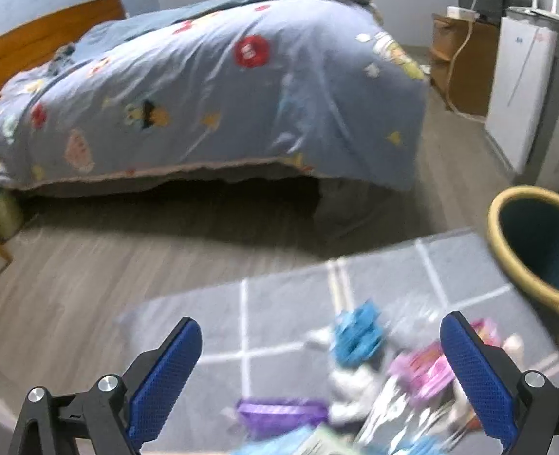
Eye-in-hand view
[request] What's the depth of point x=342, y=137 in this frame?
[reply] 546 millimeters.
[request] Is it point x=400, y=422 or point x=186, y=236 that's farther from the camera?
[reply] Point x=186, y=236.
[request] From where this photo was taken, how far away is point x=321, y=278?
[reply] 376 millimeters.
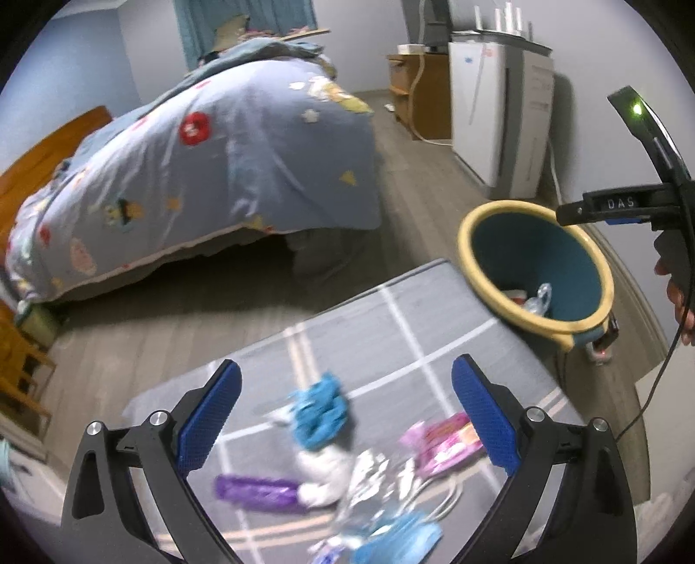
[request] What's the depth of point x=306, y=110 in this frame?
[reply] 393 millimeters.
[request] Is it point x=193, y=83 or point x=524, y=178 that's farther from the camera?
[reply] Point x=524, y=178.
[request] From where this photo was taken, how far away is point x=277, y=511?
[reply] 169 millimeters.
